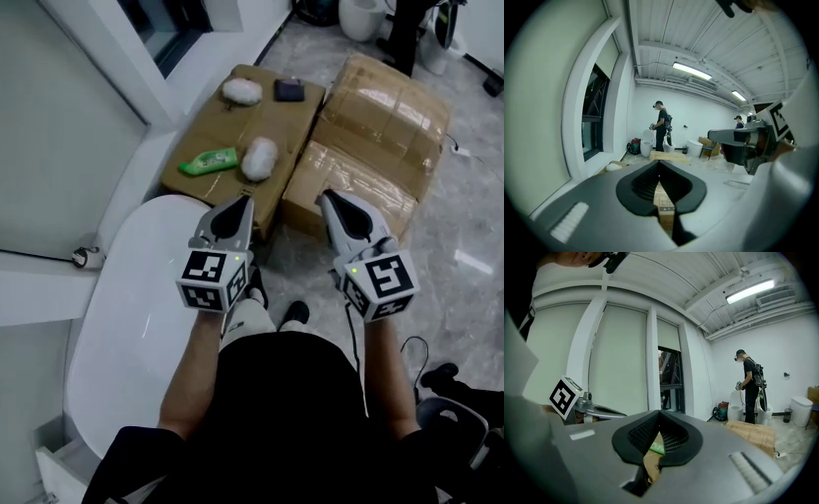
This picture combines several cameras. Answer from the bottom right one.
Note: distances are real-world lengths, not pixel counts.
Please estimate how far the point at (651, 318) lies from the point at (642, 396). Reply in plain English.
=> The direct distance between the point at (651, 318) and the point at (642, 396) works out to 131.1 cm.
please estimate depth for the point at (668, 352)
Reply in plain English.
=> The point at (668, 352) appears at a camera distance of 168.3 cm.
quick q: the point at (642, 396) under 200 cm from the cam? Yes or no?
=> yes
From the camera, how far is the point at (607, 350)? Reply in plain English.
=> Along the camera's viewing axis, the point at (607, 350) is 86.2 cm out.
